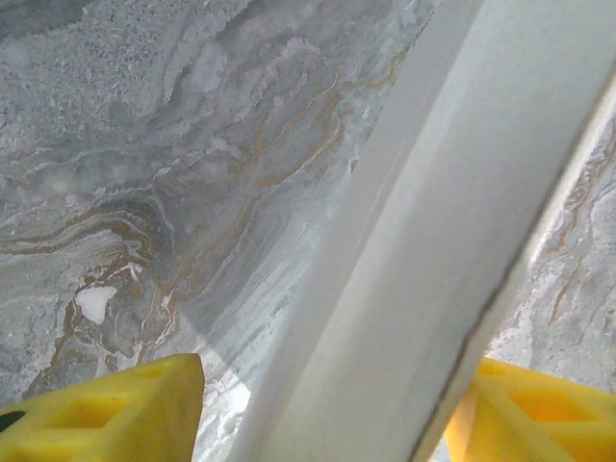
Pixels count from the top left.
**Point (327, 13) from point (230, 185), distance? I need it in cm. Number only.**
9.8

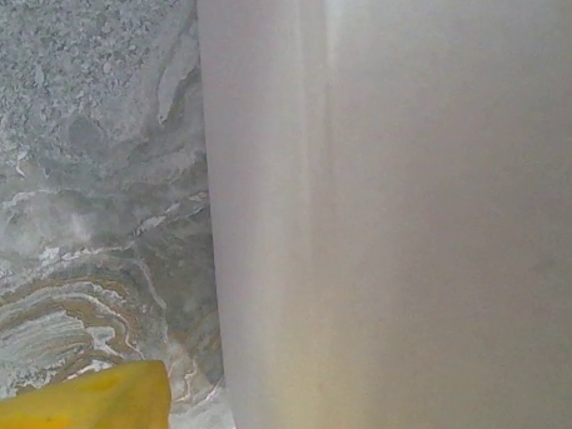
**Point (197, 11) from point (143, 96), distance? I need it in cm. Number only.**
3.4

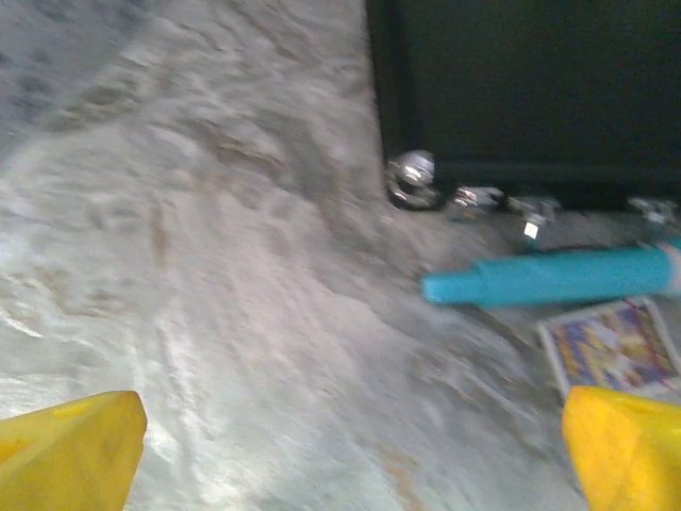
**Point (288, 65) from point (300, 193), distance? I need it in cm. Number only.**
11.4

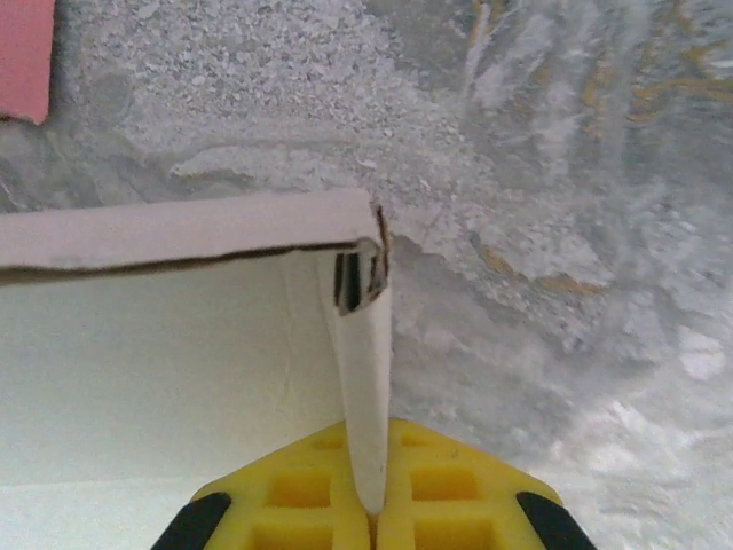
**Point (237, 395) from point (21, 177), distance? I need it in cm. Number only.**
8.3

